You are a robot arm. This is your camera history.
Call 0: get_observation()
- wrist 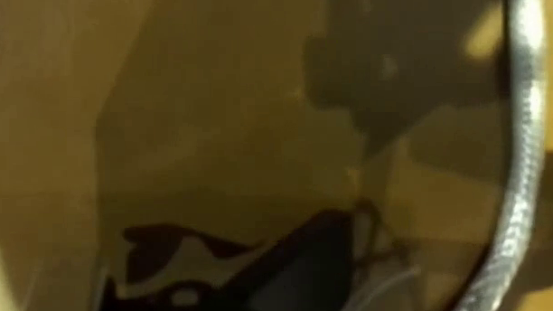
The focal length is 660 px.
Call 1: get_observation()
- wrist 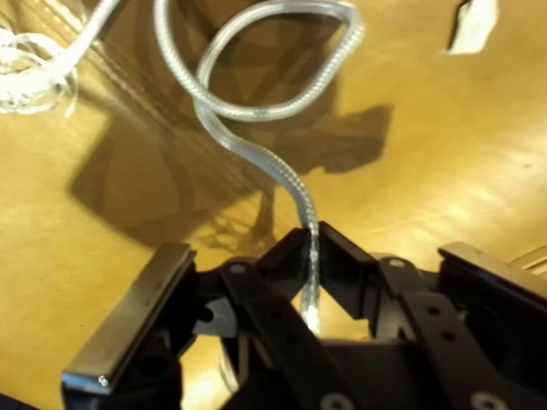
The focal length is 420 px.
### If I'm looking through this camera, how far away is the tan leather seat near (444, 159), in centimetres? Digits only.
23.8

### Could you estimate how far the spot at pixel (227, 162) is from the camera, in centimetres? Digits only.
22.2

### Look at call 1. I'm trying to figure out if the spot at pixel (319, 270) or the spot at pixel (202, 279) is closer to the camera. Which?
spot at pixel (202, 279)

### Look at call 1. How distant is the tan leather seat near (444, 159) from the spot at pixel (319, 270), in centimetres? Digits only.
11.6

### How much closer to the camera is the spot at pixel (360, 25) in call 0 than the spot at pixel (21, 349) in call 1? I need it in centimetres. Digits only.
12.0

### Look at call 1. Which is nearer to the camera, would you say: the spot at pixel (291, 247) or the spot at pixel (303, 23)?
spot at pixel (291, 247)

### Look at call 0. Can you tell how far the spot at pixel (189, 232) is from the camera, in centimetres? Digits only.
15.1

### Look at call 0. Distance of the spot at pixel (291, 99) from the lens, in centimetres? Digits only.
14.0

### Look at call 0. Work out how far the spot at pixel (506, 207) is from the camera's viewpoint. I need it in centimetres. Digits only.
15.0

